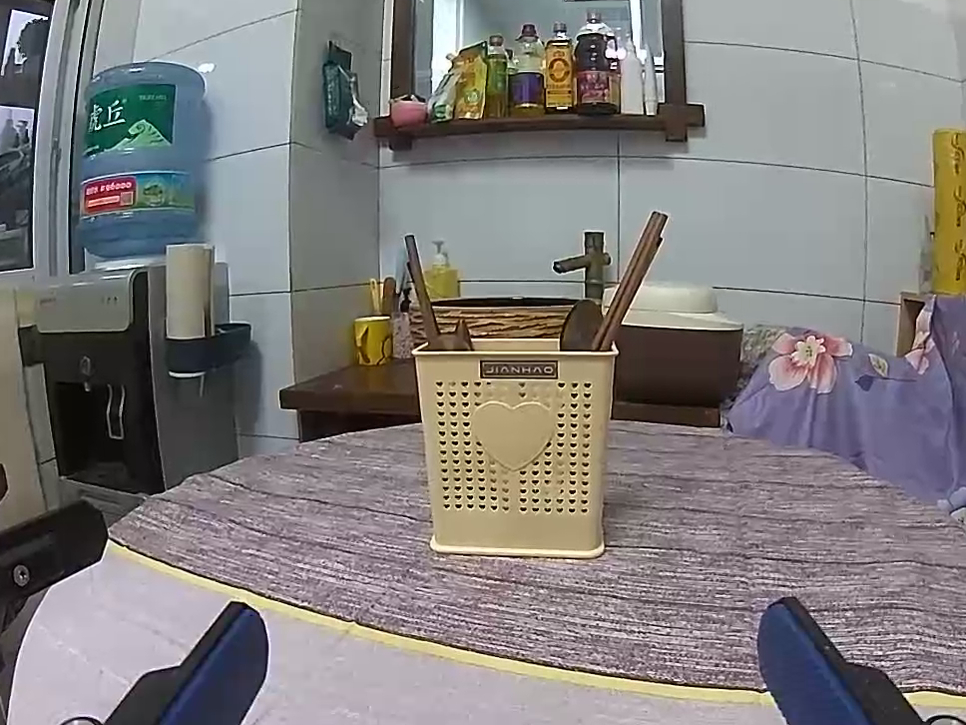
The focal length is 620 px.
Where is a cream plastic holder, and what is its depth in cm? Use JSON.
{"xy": [513, 413], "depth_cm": 43.1}
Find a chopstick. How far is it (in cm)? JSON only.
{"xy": [647, 247], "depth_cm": 44.7}
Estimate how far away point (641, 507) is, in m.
0.545
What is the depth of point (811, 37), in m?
1.119
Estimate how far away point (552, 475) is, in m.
0.444
